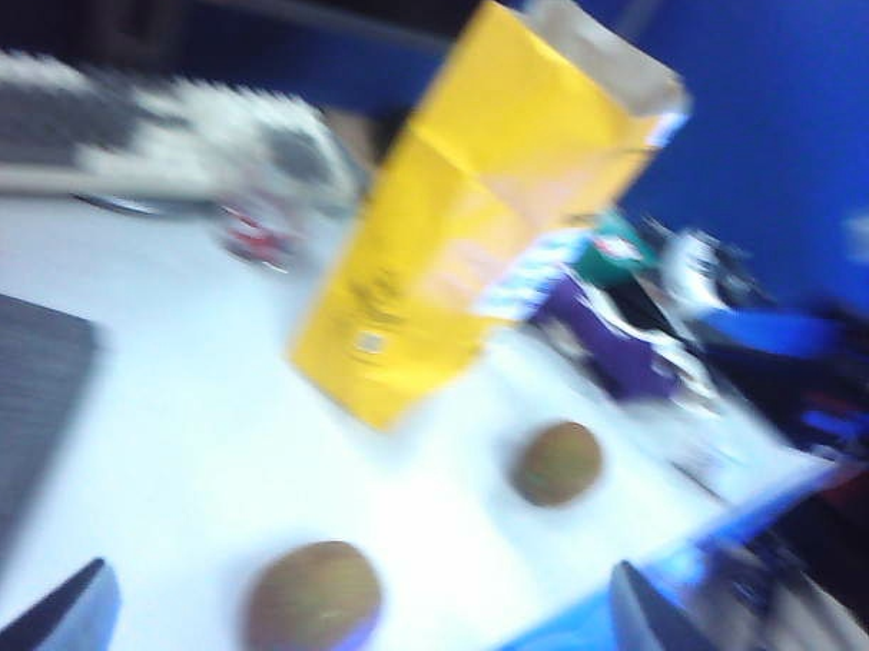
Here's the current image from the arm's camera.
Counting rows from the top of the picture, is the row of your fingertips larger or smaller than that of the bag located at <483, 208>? Larger
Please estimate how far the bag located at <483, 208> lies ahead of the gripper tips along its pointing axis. 27.4 centimetres
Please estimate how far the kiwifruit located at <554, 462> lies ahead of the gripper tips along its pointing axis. 28.0 centimetres
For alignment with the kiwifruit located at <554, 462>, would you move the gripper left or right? Right
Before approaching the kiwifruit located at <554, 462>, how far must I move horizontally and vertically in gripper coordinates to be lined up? 9.8 centimetres right / 23.3 centimetres down
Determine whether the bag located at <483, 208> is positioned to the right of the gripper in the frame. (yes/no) Yes
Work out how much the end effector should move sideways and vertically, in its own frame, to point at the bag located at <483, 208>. 3.9 centimetres right / 4.4 centimetres down
